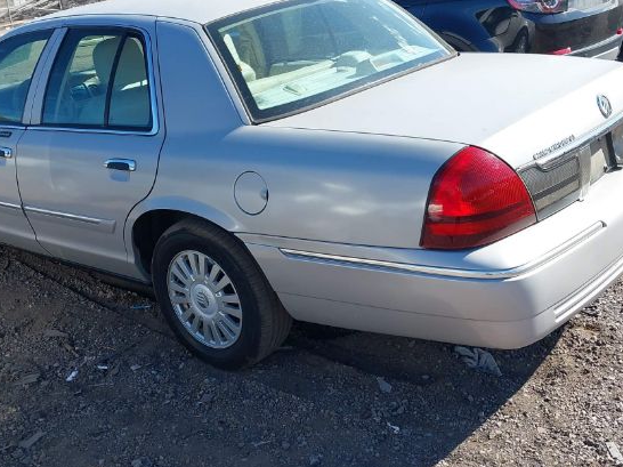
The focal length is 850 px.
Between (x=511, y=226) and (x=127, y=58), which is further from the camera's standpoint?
(x=127, y=58)

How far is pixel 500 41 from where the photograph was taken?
7112 mm

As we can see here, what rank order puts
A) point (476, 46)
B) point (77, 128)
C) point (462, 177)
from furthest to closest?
point (476, 46) > point (77, 128) > point (462, 177)

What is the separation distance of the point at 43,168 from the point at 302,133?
1.67m

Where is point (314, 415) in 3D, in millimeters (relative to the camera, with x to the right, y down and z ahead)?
(11, 752, 3564)

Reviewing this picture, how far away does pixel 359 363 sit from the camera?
394cm

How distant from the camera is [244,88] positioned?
373 cm

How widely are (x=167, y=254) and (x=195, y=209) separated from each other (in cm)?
35

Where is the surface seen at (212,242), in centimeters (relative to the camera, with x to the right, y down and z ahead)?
(-43, 4, 366)

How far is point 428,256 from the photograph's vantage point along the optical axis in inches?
123

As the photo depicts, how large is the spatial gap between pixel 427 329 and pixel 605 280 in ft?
2.50

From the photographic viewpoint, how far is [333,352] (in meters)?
4.06

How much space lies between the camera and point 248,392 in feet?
12.4

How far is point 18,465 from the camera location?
3.43 meters

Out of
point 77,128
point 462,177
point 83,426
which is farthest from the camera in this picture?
point 77,128

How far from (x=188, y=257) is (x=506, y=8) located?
4.34 metres

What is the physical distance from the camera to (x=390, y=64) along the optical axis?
13.8 feet

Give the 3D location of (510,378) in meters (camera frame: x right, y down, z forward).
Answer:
(0.85, 0.62, 3.72)

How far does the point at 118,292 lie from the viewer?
498cm

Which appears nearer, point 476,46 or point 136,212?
point 136,212

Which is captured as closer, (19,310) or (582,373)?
(582,373)

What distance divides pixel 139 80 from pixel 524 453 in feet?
7.79

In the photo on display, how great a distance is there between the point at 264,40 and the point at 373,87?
568 mm
